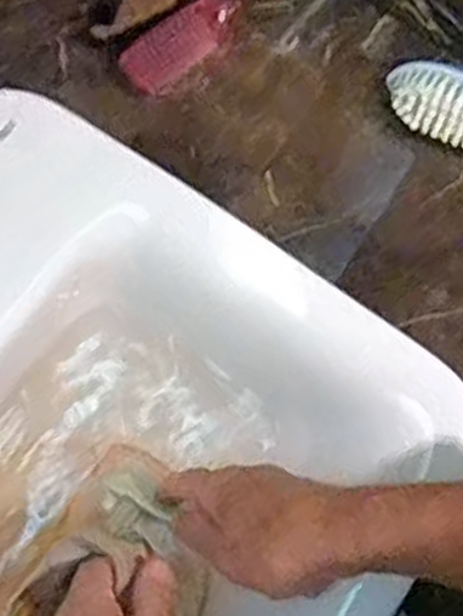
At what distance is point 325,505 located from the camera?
0.50 metres

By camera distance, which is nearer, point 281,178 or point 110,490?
point 110,490

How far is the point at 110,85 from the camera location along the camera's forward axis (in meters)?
0.79

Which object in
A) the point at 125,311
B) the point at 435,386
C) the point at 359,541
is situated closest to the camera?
the point at 359,541

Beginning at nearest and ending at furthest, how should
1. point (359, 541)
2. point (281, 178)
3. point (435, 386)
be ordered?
point (359, 541) → point (435, 386) → point (281, 178)

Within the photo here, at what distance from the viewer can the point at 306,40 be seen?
0.79 m

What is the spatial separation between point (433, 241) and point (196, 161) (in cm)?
21.1

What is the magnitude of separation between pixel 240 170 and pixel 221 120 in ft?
0.16

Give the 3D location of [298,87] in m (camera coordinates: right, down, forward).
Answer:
(0.059, -0.193, 0.779)

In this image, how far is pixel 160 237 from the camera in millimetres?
659

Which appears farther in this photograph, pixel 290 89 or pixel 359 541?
pixel 290 89

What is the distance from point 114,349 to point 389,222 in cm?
24.9

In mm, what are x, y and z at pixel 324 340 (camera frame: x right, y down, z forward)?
(67, 23, 643)

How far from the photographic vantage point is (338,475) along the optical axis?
0.65 meters

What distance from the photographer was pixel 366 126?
0.77 meters

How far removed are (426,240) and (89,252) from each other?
0.904 feet

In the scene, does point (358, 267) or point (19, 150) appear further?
point (358, 267)

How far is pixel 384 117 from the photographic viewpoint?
0.77 m

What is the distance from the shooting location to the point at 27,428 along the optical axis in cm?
69.5

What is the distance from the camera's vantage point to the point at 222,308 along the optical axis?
0.66 m

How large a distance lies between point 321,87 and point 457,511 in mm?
436

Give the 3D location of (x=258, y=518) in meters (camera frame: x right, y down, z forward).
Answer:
(0.016, 0.120, 0.521)

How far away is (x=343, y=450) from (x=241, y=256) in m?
0.16
